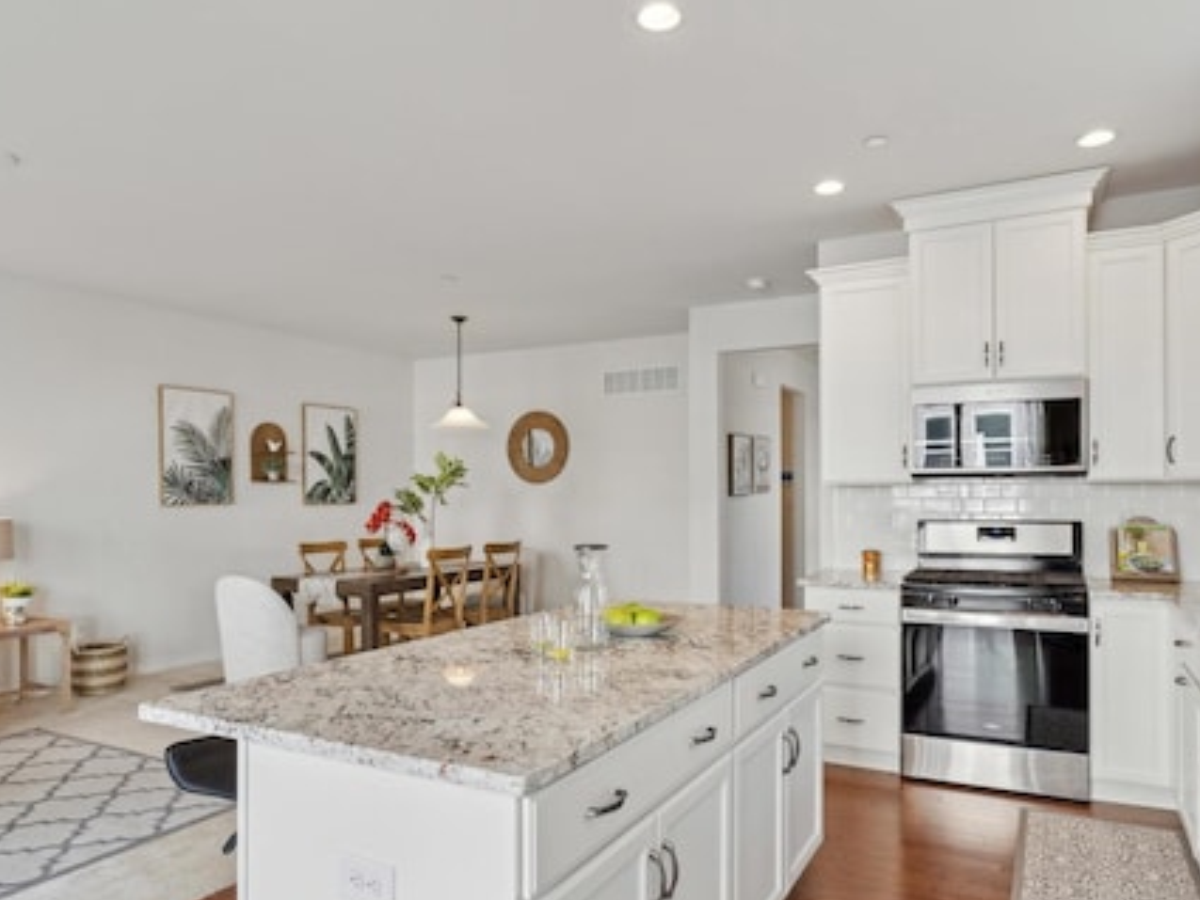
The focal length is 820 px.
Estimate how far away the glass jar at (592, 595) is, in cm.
224.0
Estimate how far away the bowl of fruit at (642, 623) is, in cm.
237.1
